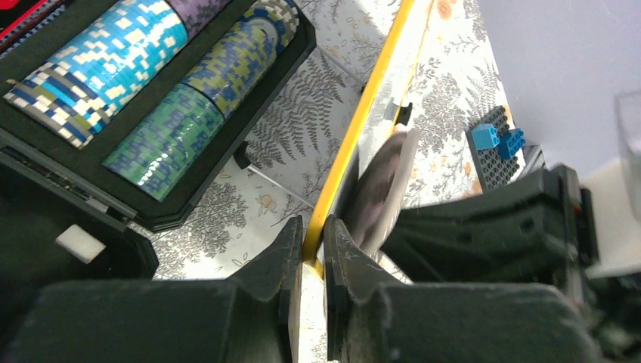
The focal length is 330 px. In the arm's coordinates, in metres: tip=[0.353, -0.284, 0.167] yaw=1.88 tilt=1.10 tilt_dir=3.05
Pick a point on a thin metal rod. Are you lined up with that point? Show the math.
Thin metal rod: pixel (252, 168)
Spot straight below the gripper: (208, 219)
Offset right in the picture ≈ 0.039 m
Offset up in the picture ≈ 0.046 m
Picture right, in the arm's axes = (cos(yaw), sin(yaw)) = (cos(1.88), sin(1.88)) = (-0.304, 0.953)
Picture up, in the arm's axes = (-sin(yaw), cos(yaw)) = (-0.953, -0.304)
Move = offset right × picture right + offset up × picture up = 0.039 × (-0.304, 0.953) + 0.046 × (-0.953, -0.304) = (-0.056, 0.023) m
New position = tip + move = (0.353, -0.284) + (-0.056, 0.023) = (0.297, -0.261) m
Length of the move = √((-0.056)² + 0.023²) = 0.061 m
Lined up (within 0.02 m)? 0.061 ≥ 0.02, so no
